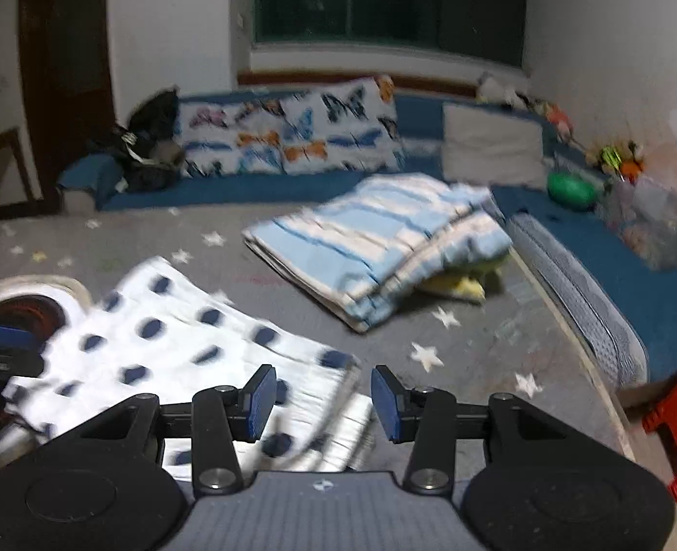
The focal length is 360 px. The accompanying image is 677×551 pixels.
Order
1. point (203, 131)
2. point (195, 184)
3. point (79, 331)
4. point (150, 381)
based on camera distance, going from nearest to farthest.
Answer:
point (150, 381) → point (79, 331) → point (195, 184) → point (203, 131)

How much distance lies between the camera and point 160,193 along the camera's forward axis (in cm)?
138.8

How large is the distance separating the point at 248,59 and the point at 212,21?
543 mm

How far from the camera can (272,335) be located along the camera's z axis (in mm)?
235

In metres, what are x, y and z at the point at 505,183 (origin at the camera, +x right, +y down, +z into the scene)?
(0.830, -0.458, 1.618)

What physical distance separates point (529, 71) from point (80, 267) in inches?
117.32

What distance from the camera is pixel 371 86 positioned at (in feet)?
5.305

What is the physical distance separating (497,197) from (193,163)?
55.76 inches

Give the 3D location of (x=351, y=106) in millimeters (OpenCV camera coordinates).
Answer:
(69, -834, 1644)

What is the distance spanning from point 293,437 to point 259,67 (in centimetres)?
250.9

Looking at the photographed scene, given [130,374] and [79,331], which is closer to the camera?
[130,374]

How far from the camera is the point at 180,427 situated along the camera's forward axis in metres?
0.082

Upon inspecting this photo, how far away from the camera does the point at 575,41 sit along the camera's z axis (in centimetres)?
151.1

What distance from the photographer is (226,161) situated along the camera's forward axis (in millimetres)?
1585

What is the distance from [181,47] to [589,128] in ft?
7.859

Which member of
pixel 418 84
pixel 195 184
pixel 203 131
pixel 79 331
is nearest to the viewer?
pixel 79 331

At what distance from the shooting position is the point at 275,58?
6.879ft

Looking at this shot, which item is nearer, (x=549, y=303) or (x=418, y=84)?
(x=549, y=303)

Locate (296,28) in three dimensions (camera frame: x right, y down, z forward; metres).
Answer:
(-0.284, -1.777, 2.140)

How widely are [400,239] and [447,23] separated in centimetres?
269.0

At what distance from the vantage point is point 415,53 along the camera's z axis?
209.8cm

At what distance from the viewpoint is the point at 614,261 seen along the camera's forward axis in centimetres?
101.7
